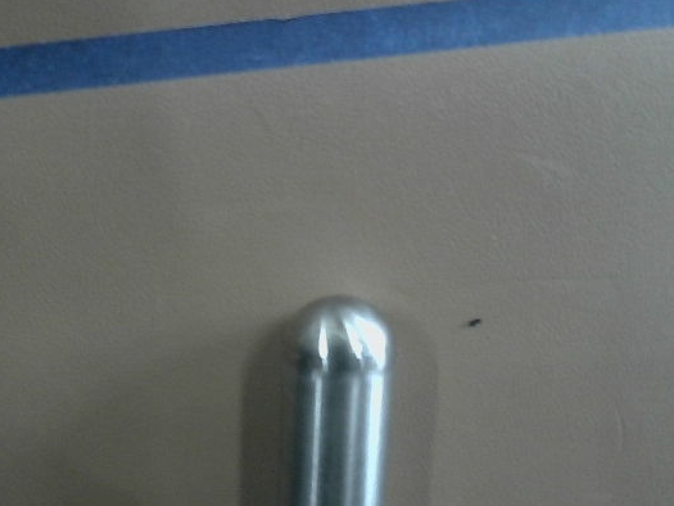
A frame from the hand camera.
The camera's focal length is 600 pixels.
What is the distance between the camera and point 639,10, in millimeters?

about 128 millimeters

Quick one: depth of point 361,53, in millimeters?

about 126 millimeters

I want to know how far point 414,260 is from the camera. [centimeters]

about 13.8 centimeters

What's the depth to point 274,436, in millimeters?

about 147 millimeters

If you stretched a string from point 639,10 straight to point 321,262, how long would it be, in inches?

about 3.4 inches

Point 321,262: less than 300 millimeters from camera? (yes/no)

yes

